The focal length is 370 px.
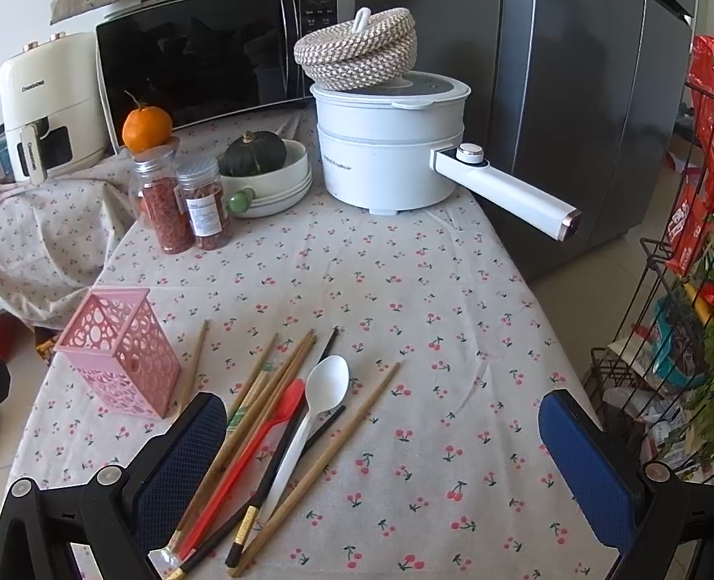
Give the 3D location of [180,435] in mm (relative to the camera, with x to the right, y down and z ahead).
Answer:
(-45, 36, 81)

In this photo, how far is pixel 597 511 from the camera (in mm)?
60

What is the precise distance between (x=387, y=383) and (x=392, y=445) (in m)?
0.061

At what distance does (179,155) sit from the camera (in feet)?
2.074

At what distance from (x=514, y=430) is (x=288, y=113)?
2.284ft

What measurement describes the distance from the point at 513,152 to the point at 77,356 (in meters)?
0.650

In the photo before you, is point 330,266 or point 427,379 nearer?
point 427,379

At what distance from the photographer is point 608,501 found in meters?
0.057

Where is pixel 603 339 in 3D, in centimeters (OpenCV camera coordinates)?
(56.8, 11.7, 72.4)

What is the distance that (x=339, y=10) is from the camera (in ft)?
1.842

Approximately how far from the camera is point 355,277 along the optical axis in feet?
1.460

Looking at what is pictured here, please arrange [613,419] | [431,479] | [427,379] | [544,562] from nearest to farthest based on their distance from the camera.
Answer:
[544,562]
[431,479]
[427,379]
[613,419]

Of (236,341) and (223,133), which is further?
(223,133)

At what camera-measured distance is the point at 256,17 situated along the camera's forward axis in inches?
20.34

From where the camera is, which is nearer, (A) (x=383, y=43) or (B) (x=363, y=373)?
(B) (x=363, y=373)

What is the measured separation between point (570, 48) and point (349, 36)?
1.272ft

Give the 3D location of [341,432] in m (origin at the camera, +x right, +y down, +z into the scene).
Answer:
(-0.014, 0.116, 0.290)

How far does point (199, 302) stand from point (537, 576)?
1.428 feet

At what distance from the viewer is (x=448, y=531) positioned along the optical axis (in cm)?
22.1

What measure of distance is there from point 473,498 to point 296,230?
409 mm

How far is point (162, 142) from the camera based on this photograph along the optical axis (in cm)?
48.7

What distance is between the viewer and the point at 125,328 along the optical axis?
0.254 meters

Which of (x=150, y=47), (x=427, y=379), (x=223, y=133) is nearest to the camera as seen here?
(x=427, y=379)
